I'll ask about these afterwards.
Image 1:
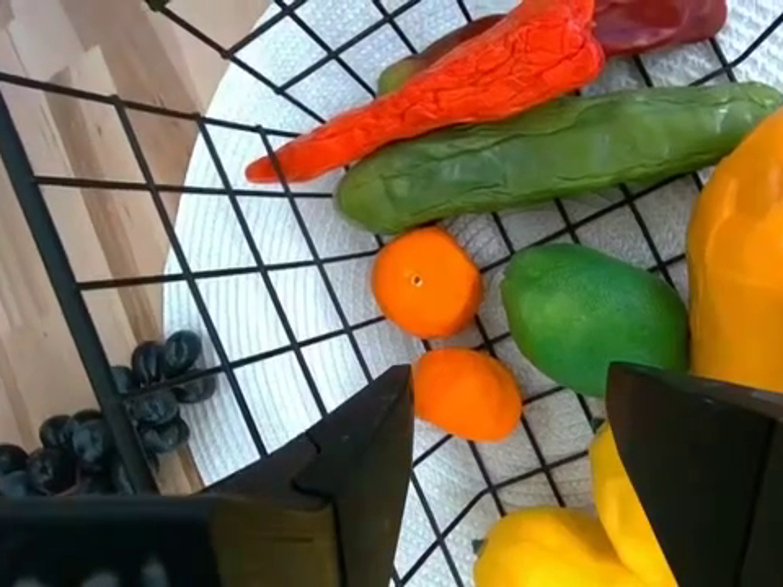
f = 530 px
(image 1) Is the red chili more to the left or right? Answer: Right
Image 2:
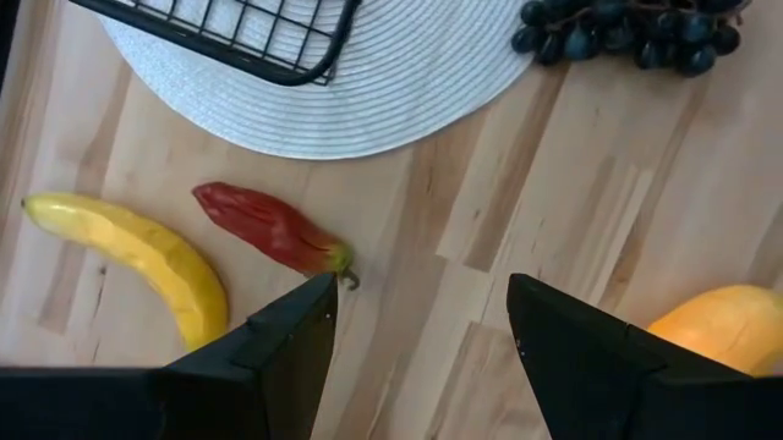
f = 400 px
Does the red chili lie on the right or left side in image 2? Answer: Left
